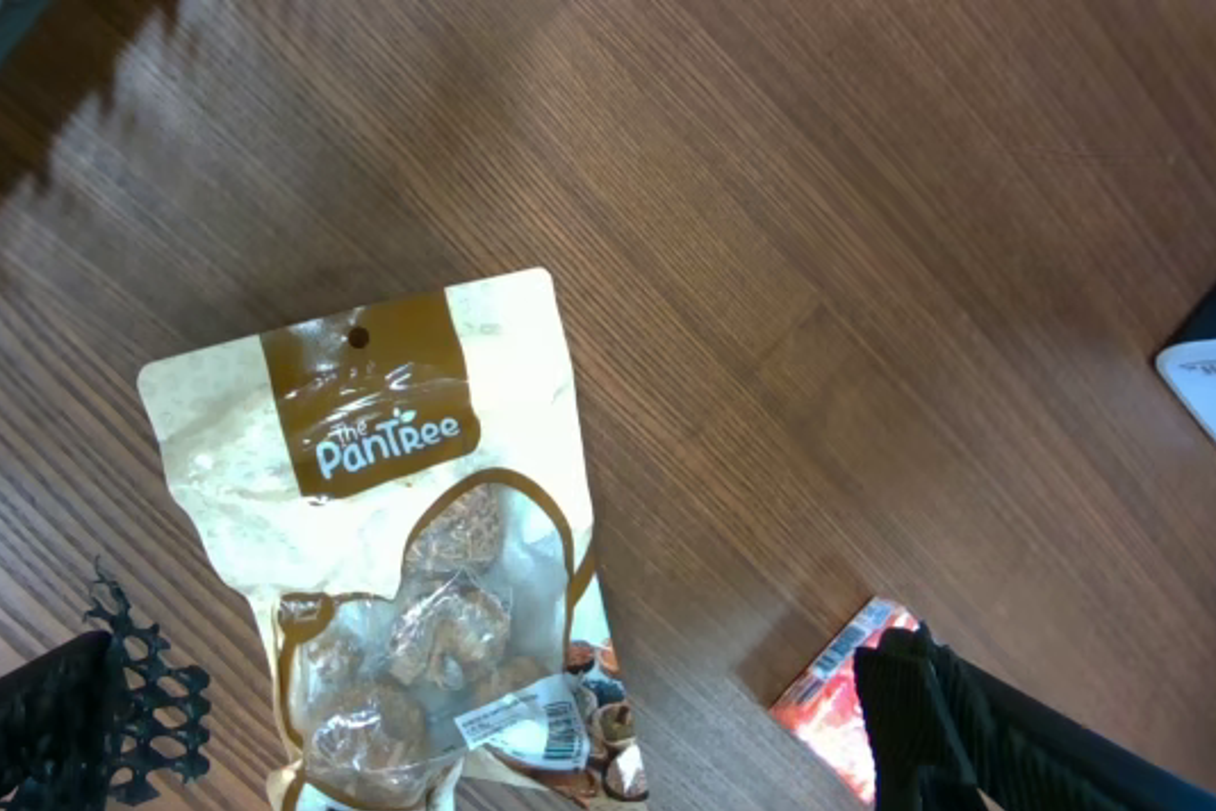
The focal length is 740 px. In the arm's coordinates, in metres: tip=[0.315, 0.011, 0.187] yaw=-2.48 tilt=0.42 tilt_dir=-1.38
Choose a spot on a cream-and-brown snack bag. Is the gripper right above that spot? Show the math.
Cream-and-brown snack bag: at (374, 525)
Going straight down, the gripper lands at: (401, 466)
Error right in the picture ≈ -0.009 m
Error up in the picture ≈ -0.022 m
Picture right, in the arm's axes = (cos(yaw), sin(yaw)) = (cos(-2.48), sin(-2.48)) = (-0.789, -0.614)
Picture up, in the arm's axes = (-sin(yaw), cos(yaw)) = (0.614, -0.789)
Move = error right × picture right + error up × picture up = -0.009 × (-0.789, -0.614) + (-0.022) × (0.614, -0.789) = (-0.006, 0.023) m
Target = tip + move = (0.315, 0.011) + (-0.006, 0.023) = (0.309, 0.034) m
Distance to move = √((-0.006)² + 0.023²) = 0.024 m
Lined up (within 0.02 m)? 0.024 ≥ 0.02, so no
